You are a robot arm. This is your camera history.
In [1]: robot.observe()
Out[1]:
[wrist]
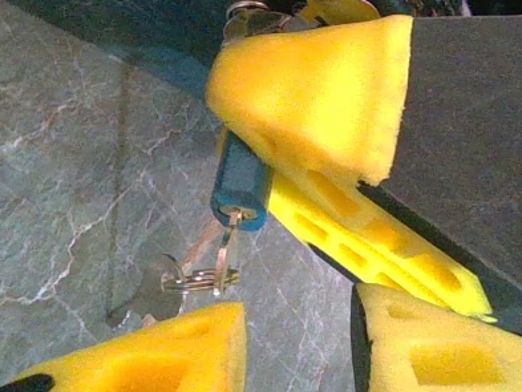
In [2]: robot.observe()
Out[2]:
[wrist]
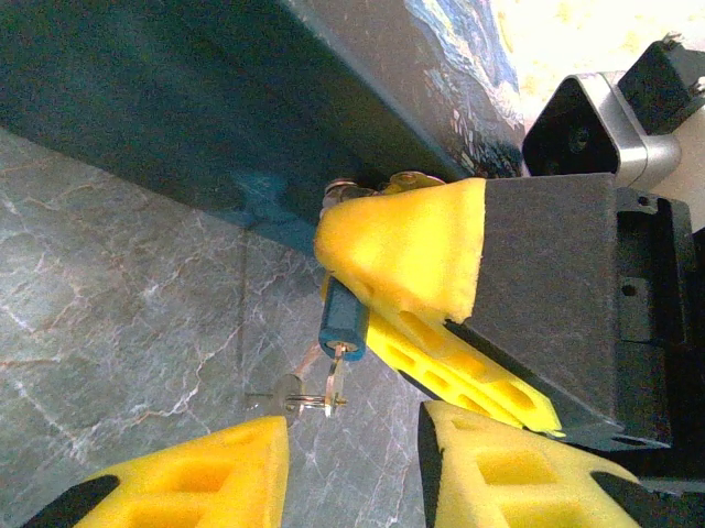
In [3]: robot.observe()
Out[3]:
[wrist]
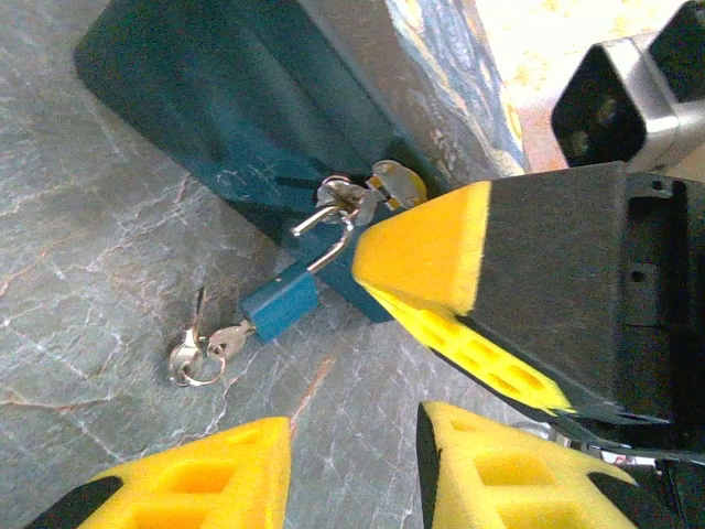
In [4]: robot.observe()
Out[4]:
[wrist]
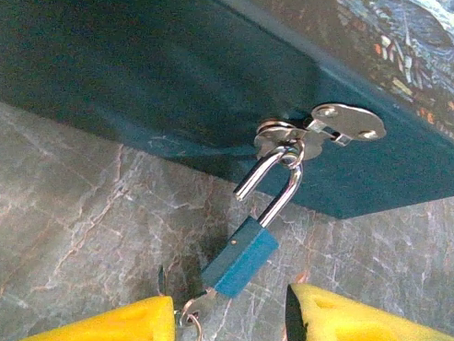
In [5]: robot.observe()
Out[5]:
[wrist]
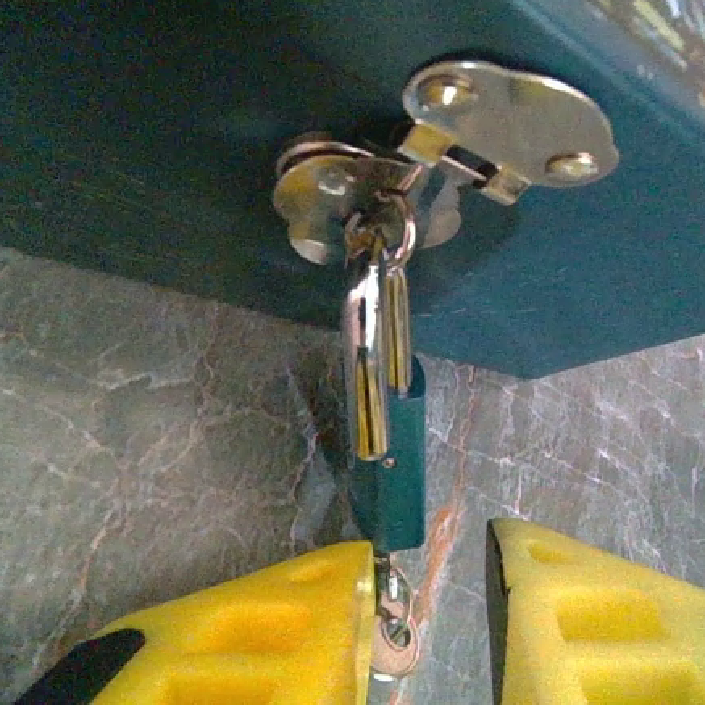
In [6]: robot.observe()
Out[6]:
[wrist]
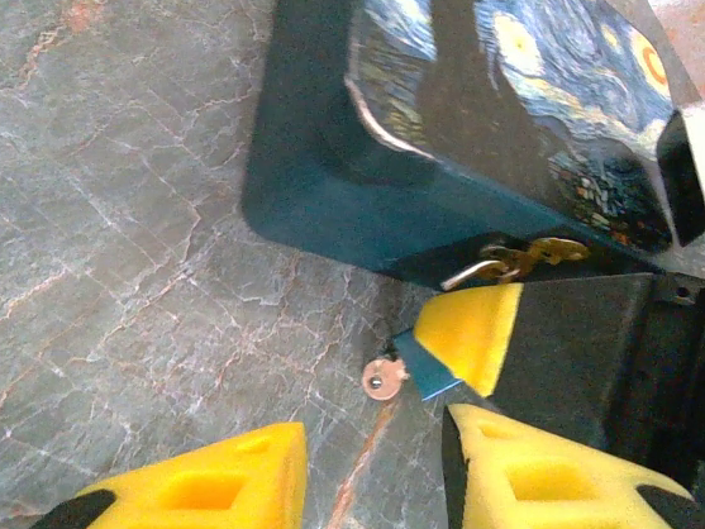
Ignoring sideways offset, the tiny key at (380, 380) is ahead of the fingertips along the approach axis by 7.2 cm.
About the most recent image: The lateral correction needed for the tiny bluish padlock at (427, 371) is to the right.
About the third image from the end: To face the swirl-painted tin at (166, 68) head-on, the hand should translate 1.5 cm left and 5.7 cm up.
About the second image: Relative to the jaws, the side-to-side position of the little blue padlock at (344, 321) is 0.2 cm left.
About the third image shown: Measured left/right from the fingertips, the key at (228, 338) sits 4.2 cm left.
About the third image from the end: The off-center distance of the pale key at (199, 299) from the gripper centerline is 1.0 cm left.
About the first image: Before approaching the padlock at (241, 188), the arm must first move 1.1 cm left and 1.7 cm up.
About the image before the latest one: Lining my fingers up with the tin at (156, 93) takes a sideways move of 2.5 cm left.
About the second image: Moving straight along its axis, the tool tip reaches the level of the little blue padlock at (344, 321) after 1.4 cm.
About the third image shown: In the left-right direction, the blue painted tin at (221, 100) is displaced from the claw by 3.8 cm left.
